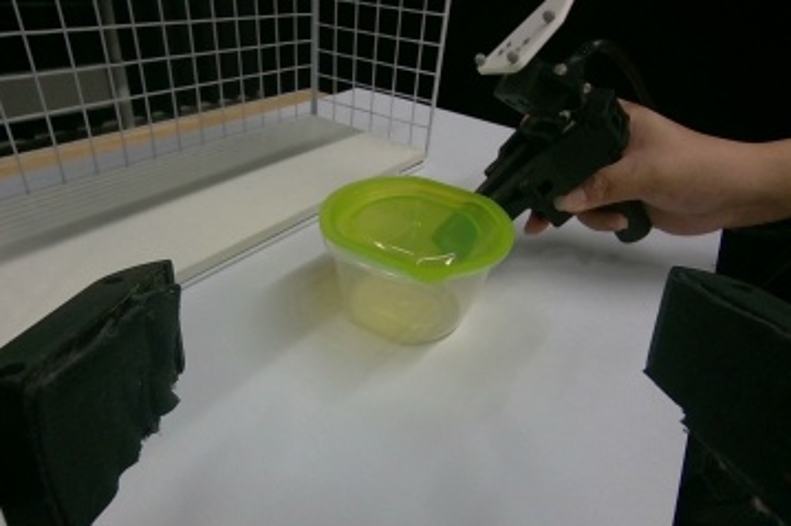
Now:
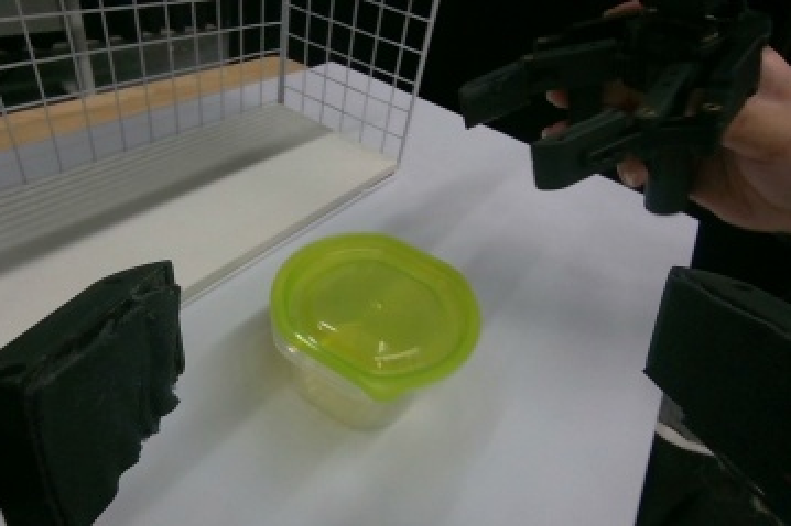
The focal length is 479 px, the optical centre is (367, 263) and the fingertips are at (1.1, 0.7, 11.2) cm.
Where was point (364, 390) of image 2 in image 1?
[413, 276]
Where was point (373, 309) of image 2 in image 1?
[414, 226]
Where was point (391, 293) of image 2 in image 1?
[428, 221]
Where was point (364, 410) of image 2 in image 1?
[414, 329]
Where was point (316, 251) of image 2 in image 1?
[355, 190]
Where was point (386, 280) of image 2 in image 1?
[422, 211]
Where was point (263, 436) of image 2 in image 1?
[314, 354]
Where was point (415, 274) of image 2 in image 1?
[448, 203]
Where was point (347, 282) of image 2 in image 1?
[386, 214]
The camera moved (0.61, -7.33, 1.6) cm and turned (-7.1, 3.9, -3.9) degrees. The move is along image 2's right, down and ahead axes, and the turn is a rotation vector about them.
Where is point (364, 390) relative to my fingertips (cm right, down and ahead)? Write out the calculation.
In image 1: (413, 276)
Lens distortion: small
Without the rotation = (413, 276) rotated by (7.1, -3.9, 3.9) degrees = (381, 219)
Disparity in y = 219 - 390 = -171 px
Pixels from centre = 219 - 263 = -44 px
Depth = (focal length * move down - pixels from centre * move ahead) / disparity = (479 * (-7.33) - (-44) * 1.6) / (-171) = (-3511.07 - (-70.4)) / (-171) = -3440.67 / (-171) = 20.1 cm
Right of the camera = (x - centre x) * depth / focal length = (364 - 367) * 20.1 / 479 = -0.1 cm
Down from the camera = (y - centre y) * depth / focal length = (390 - 263) * 20.1 / 479 = 5.3 cm
Offset = (right, down, depth) - fingertips = (-0.1, 5.3, 20.1) - (1.1, 0.7, 11.2) = (-1.2, 4.6, 8.9) cm
Between the fingers? no
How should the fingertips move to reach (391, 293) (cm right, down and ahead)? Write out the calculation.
In image 1: (428, 221)
Lens distortion: small
Without the rotation = (428, 221) rotated by (7.1, -3.9, 3.9) degrees = (401, 164)
Disparity in y = 164 - 293 = -129 px
Pixels from centre = 164 - 263 = -99 px
Depth = (focal length * move down - pixels from centre * move ahead) / disparity = (479 * (-7.33) - (-99) * 1.6) / (-129) = (-3511.07 - (-158.4)) / (-129) = -3352.67 / (-129) = 26.0 cm
Right of the camera = (x - centre x) * depth / focal length = (391 - 367) * 26.0 / 479 = 1.3 cm
Down from the camera = (y - centre y) * depth / focal length = (293 - 263) * 26.0 / 479 = 1.6 cm
Offset = (right, down, depth) - fingertips = (1.3, 1.6, 26.0) - (1.1, 0.7, 11.2) = (0.2, 0.9, 14.8) cm
Between the fingers? no
